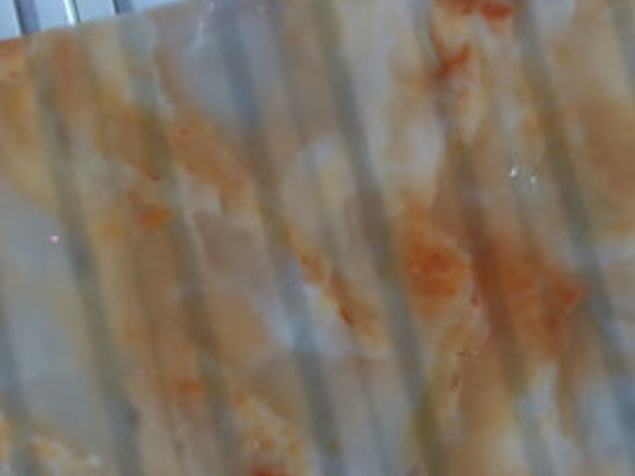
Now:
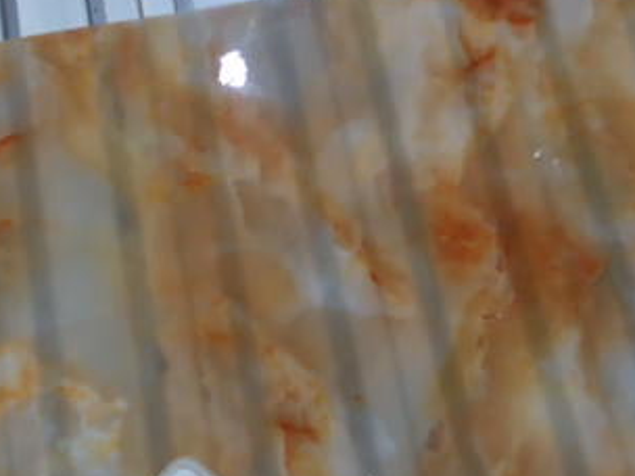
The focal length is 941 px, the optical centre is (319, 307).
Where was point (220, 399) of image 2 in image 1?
[193, 451]
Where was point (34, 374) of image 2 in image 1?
[3, 433]
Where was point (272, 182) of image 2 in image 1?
[234, 213]
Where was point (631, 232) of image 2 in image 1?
[611, 256]
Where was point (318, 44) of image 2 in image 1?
[276, 50]
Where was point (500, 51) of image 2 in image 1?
[474, 50]
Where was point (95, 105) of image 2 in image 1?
[37, 131]
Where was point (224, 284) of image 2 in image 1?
[190, 329]
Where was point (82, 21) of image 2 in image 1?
[13, 30]
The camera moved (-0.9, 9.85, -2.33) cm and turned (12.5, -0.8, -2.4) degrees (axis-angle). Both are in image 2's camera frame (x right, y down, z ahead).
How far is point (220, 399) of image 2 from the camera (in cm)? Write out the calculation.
In image 1: (193, 451)
Lens distortion: small
With the camera's turn undone = (193, 451) rotated by (-12.5, 0.8, 2.4) degrees = (189, 666)
Parallax in y = 666 - 399 = 267 px
Pixels from centre = 666 - 307 = 359 px
Depth = (focal length × move down - pixels from centre × move ahead) / parallax = (941 × 9.85 - 359 × (-2.33)) / 267 = (9268.85 - (-836.47)) / 267 = 10105.32 / 267 = 37.8 cm
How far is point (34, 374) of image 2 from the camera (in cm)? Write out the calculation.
In image 1: (3, 433)
Lens distortion: small
With the camera's turn undone = (3, 433) rotated by (-12.5, 0.8, 2.4) degrees = (-9, 636)
Parallax in y = 636 - 374 = 262 px
Pixels from centre = 636 - 307 = 329 px
Depth = (focal length × move down - pixels from centre × move ahead) / parallax = (941 × 9.85 - 329 × (-2.33)) / 262 = (9268.85 - (-766.57)) / 262 = 10035.42 / 262 = 38.3 cm
